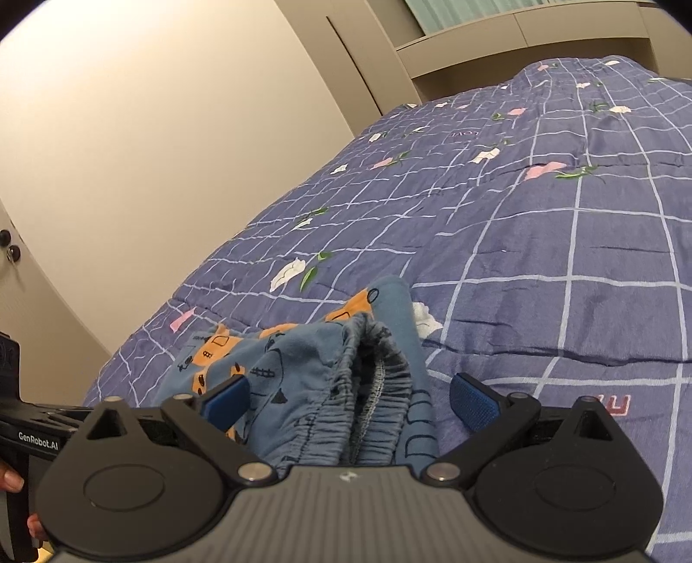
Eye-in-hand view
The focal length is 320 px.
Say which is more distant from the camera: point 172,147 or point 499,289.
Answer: point 172,147
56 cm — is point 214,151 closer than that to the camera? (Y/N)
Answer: N
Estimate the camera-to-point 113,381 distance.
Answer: 39.0 cm
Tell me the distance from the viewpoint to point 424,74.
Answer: 140.8 cm
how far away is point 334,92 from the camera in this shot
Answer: 174.2 cm
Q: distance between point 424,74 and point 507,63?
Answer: 47.3 cm
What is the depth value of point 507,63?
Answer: 116.2 cm
